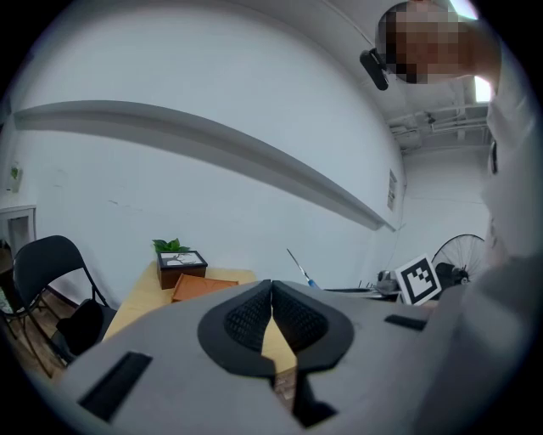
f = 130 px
From the camera, how far is the point at (289, 213)? Tell me briefly.
About 93 cm.
From the point at (377, 192), how far is the point at (369, 143)? Answer in a sentence.
It's about 59 cm.
Looking at this photo, what's the depth of the point at (297, 146)? Answer in a sentence.
It's roughly 71 cm from the lens.
What's the as-the-crow-flies distance from the point at (341, 125) to the point at (297, 146)? Tell me briefly.
approx 62 cm
Estimate the distance from the camera to the point at (341, 125). Tell me briefly.
Somewhere near 89 cm.
